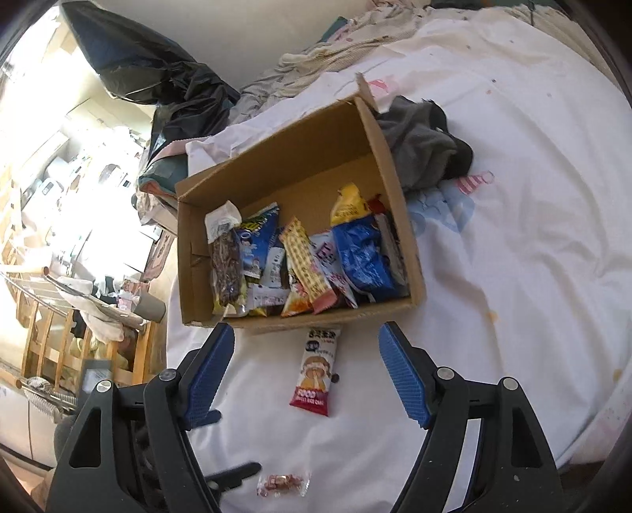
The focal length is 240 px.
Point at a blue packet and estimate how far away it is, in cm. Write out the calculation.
Position in the image: (255, 234)
Opposite edges: (236, 232), (272, 242)
Span in pixels = √((272 - 236)² + (242 - 232)²) = 37 px
Actual span ≈ 4.9 cm
Depth = focal length × actual span / span in pixels = 240 × 4.9 / 37 = 31.8 cm
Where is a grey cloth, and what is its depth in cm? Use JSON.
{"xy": [422, 150], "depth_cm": 23.7}
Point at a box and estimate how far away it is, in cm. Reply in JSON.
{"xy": [299, 168], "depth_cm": 28.9}
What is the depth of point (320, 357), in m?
0.237
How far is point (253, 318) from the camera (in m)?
0.257
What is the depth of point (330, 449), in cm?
18.9
